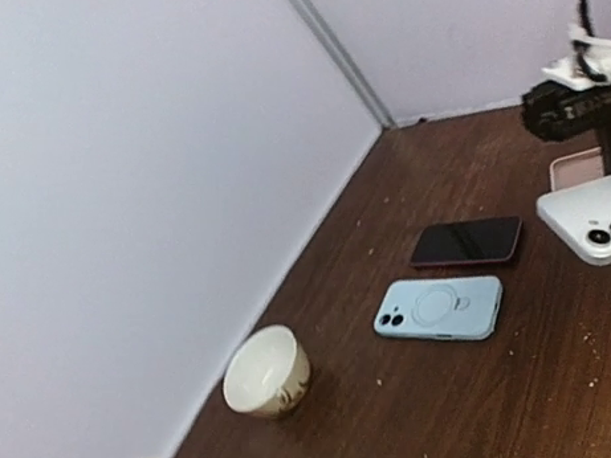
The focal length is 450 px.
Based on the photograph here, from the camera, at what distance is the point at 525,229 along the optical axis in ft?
1.594

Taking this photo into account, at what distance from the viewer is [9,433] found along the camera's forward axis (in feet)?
1.595

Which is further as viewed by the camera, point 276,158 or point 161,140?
point 276,158

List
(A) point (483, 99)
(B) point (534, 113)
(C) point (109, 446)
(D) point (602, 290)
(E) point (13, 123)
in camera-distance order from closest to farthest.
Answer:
1. (B) point (534, 113)
2. (D) point (602, 290)
3. (E) point (13, 123)
4. (C) point (109, 446)
5. (A) point (483, 99)

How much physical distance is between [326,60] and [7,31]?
59.8 cm

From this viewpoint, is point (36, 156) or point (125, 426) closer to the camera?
point (36, 156)

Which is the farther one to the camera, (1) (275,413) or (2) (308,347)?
(2) (308,347)

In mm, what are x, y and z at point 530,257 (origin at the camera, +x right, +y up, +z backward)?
(251, -29, -454)

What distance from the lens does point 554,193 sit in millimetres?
258

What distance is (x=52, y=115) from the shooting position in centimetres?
56.1

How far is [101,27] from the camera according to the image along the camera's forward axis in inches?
23.76

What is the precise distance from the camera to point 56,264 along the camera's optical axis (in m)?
0.558

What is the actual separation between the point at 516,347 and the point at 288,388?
249 mm

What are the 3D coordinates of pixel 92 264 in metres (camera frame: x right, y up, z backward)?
(-0.306, -0.045, -0.590)

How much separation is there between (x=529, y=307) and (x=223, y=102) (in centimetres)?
56.9

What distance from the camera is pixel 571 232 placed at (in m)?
0.223

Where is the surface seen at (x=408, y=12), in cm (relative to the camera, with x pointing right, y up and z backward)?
(17.8, 39.3, -72.8)

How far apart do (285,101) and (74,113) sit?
14.95 inches

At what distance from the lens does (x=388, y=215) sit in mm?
689

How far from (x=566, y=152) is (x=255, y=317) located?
54.7 centimetres

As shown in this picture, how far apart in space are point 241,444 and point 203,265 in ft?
0.934

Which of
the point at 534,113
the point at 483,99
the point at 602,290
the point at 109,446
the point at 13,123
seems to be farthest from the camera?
the point at 483,99

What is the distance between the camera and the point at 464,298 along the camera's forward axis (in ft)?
1.510
